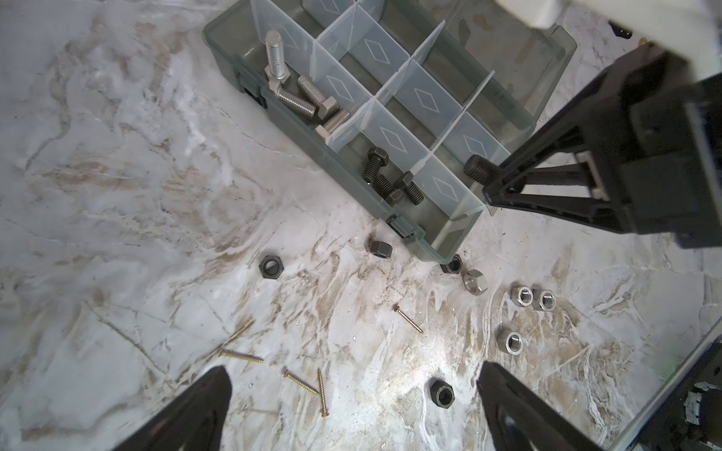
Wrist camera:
[INFO] the silver nuts seen at (522, 296) range from camera: 0.307m.
[INFO] the table seen at (117, 176) observed depth: 0.237m.
[INFO] point (379, 419) depth from viewpoint: 0.253m.
[INFO] the table seen at (117, 176)–the latch seen at (401, 228) distance: 0.270m.
